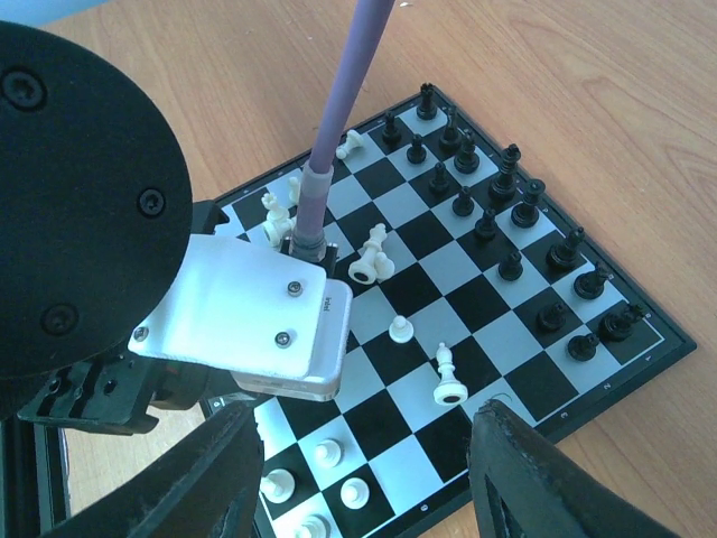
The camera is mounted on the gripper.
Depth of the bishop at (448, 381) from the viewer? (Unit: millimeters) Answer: Around 255 mm.
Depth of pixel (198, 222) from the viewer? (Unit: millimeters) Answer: Around 197 mm.
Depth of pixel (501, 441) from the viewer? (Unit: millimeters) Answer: Around 72 mm.
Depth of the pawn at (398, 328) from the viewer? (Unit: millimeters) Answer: Around 274 mm.
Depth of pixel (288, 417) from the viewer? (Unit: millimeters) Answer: Around 273 mm.
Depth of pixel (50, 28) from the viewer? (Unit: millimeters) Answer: Around 535 mm.
